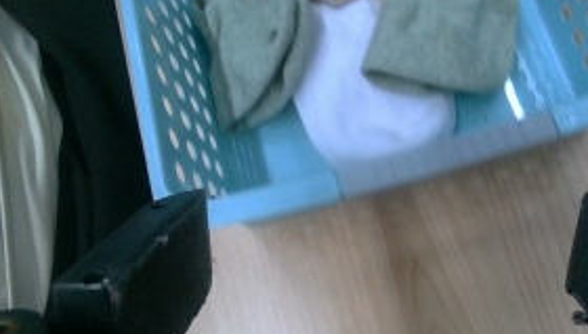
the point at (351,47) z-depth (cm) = 24
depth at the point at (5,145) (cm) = 28
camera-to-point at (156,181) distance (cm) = 17
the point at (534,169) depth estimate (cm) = 23
